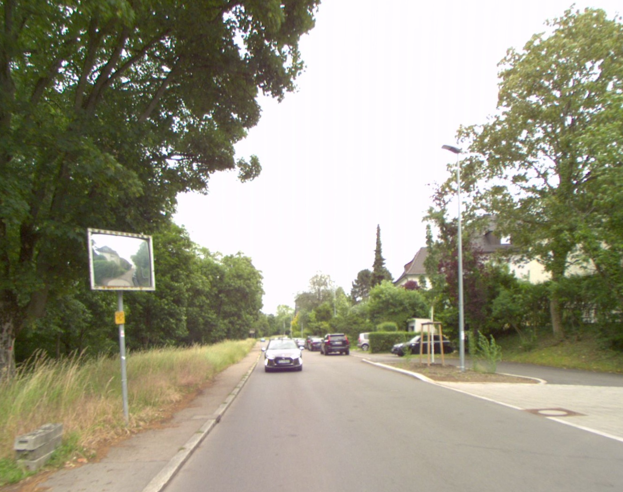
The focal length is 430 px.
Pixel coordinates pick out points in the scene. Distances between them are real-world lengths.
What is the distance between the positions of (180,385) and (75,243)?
526 cm

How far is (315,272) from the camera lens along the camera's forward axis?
73.1 meters

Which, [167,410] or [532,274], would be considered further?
[532,274]

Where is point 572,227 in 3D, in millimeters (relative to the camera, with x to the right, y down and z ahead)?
(10899, -589, 19435)

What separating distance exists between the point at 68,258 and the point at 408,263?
54755mm

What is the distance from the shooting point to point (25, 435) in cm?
498

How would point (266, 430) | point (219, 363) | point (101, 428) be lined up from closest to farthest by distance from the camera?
point (101, 428) → point (266, 430) → point (219, 363)

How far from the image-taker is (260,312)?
161 ft

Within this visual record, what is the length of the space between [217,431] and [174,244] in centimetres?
2324

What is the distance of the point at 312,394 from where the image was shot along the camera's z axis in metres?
11.7

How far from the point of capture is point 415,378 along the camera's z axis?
1434 cm

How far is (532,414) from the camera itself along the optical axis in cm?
823

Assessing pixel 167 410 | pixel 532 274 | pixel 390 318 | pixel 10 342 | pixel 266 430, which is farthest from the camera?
pixel 390 318

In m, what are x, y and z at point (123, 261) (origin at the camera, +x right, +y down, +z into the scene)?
(-2.98, 0.25, 6.59)

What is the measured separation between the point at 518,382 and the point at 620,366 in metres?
4.04

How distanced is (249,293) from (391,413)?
39398mm

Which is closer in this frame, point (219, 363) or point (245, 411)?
point (245, 411)

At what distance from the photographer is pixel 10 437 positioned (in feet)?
15.3

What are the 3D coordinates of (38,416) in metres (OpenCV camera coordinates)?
(-3.89, 2.34, 5.39)

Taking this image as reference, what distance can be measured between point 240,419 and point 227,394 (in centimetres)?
340

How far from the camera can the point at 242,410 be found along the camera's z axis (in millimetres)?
9279

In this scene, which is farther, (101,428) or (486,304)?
(486,304)

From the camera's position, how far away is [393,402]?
32.2 feet
